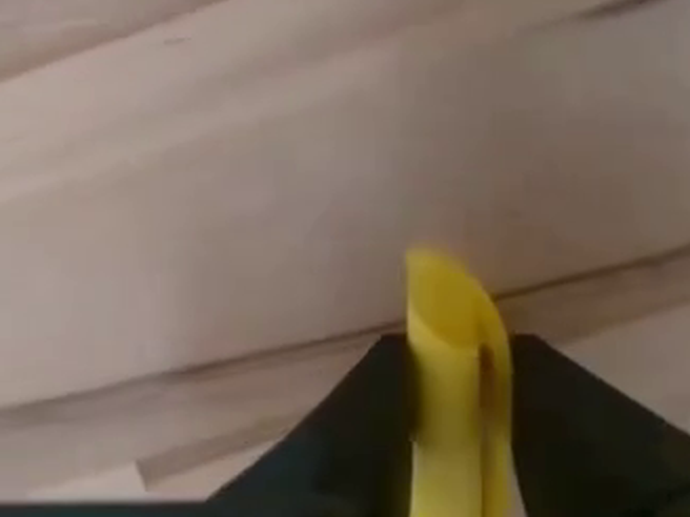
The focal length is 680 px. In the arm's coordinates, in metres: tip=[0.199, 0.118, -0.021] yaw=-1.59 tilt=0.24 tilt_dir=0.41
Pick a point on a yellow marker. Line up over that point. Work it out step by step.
Yellow marker: at (449, 364)
Where the gripper would land: (466, 373)
Error right in the image ≈ -0.002 m
Error up in the image ≈ 0.005 m
Image right, in the arm's axes = (cos(yaw), sin(yaw)) = (cos(-1.59), sin(-1.59)) = (-0.019, -1.000)
Image up, in the arm's axes = (-sin(yaw), cos(yaw)) = (1.000, -0.019)
Move = error right × image right + error up × image up = -0.002 × (-0.019, -1.000) + 0.005 × (1.000, -0.019) = (0.005, 0.002) m
Target = tip + move = (0.199, 0.118) + (0.005, 0.002) = (0.204, 0.120) m
Distance to move = √(0.005² + 0.002²) = 0.005 m
Already lined up (within 0.02 m)? 0.005 < 0.02, so yes
